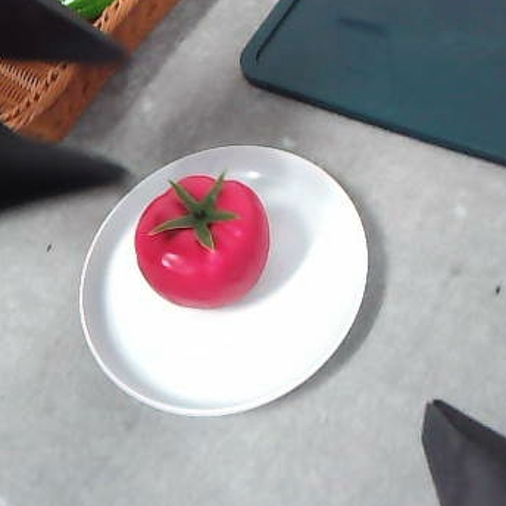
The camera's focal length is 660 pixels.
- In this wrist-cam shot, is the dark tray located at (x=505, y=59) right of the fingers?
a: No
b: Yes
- b
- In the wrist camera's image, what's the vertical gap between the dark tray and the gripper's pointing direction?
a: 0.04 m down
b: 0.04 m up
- b
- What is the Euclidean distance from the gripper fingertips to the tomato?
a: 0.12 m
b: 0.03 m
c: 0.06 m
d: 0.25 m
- d
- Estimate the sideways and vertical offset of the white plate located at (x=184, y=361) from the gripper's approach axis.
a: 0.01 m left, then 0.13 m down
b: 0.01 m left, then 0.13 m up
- a
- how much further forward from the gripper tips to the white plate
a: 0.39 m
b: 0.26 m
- b
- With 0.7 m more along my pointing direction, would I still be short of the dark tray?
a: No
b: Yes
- a
